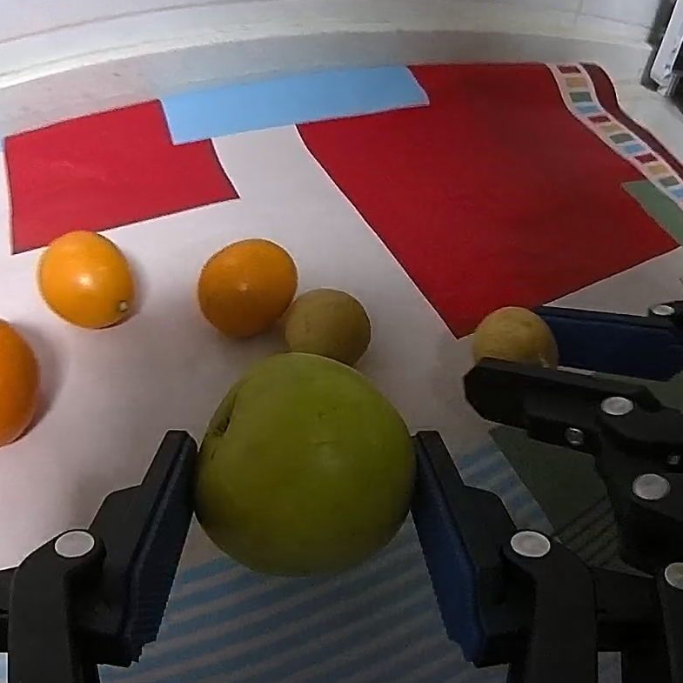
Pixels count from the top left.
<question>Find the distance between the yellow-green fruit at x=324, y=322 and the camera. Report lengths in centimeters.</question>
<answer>16.7</answer>
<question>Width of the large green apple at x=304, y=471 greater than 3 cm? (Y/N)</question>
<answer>Y.</answer>
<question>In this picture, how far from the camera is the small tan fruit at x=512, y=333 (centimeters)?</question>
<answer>14.5</answer>
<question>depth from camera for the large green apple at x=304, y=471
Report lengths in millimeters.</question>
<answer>92</answer>
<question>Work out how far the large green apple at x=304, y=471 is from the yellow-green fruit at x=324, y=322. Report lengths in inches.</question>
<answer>3.1</answer>
